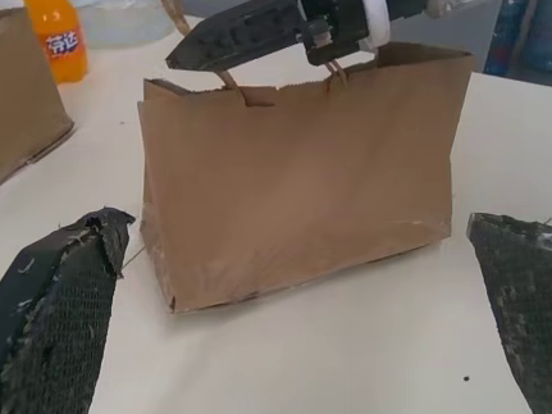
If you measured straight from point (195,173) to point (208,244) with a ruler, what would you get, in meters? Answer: I'd say 0.044 meters.
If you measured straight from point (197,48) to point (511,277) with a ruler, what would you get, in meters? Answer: I'd say 0.193 meters.
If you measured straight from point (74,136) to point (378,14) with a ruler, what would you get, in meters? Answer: I'd say 0.344 meters.
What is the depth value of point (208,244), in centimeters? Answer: It's about 29.5 centimeters away.
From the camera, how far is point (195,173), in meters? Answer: I'd estimate 0.277 meters.
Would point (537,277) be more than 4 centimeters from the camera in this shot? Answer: yes
